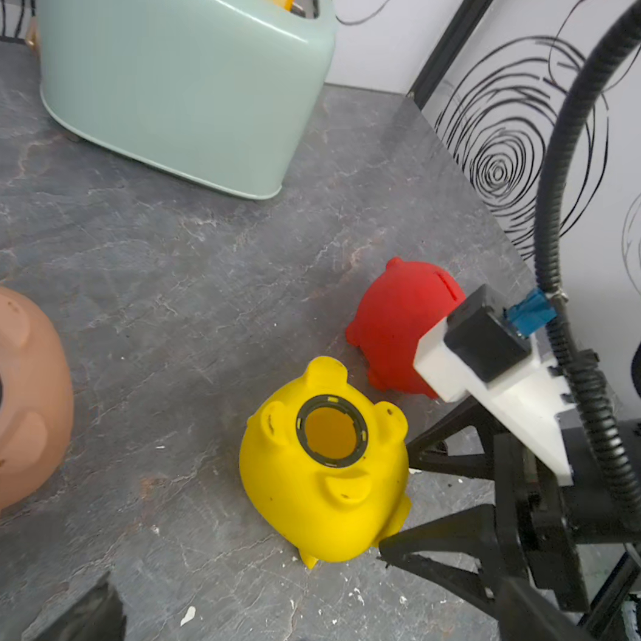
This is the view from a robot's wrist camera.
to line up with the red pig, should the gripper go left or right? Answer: Right.
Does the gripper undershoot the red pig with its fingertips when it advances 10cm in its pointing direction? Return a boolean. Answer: True
